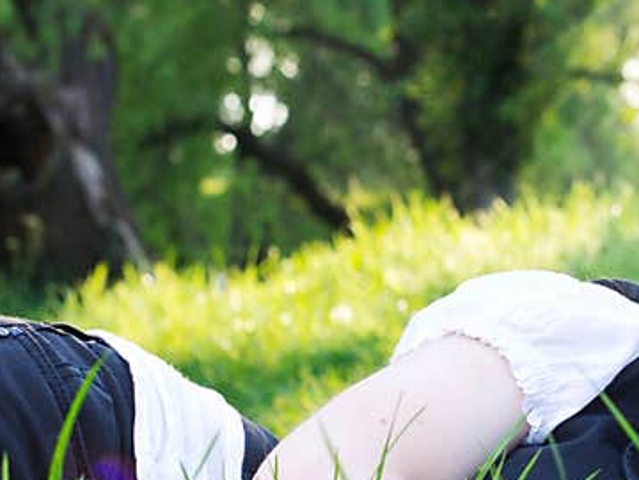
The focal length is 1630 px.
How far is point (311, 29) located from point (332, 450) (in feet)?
53.0

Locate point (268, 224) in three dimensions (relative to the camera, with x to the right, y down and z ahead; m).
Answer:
(-0.61, -0.19, 20.20)

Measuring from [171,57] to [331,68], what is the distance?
104 inches

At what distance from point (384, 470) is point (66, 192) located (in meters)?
6.69

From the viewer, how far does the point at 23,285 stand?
871 cm

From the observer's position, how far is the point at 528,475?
8.16 ft

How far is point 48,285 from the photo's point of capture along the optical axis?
852 centimetres

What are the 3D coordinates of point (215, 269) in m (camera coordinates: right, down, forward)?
(-0.45, 0.13, 7.17)

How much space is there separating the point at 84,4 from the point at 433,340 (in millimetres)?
12418

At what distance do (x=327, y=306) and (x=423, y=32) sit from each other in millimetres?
8522

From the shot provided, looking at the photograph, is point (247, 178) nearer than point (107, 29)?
No

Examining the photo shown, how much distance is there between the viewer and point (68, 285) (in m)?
8.81

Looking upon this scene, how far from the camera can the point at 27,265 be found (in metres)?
9.00

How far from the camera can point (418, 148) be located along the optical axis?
49.2 ft

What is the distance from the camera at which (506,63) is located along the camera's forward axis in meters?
13.9

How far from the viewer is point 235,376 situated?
5.32 meters

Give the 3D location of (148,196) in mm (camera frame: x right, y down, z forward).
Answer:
(-1966, -504, 19205)

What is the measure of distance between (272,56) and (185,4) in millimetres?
2612

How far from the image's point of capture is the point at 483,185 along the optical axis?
1417 cm
